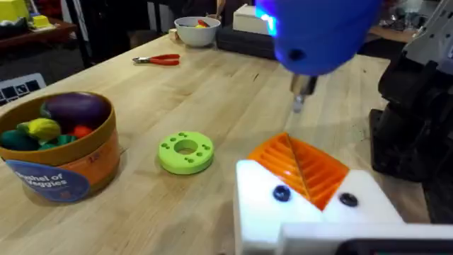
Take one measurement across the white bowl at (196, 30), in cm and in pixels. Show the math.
Physical size ≈ 12.4 cm
Edge pixels: (177, 31), (216, 31)
Apparent size = 216 - 177 = 39 px
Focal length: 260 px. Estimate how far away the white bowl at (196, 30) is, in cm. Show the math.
Depth = focal length × physical size / apparent size = 260 × 12.4 / 39 = 82.7 cm
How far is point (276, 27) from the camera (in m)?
0.093
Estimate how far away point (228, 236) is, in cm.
31.0
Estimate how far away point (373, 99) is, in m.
0.610
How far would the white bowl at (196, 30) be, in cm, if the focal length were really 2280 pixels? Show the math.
Depth = focal length × physical size / apparent size = 2280 × 12.4 / 39 = 724.9 cm
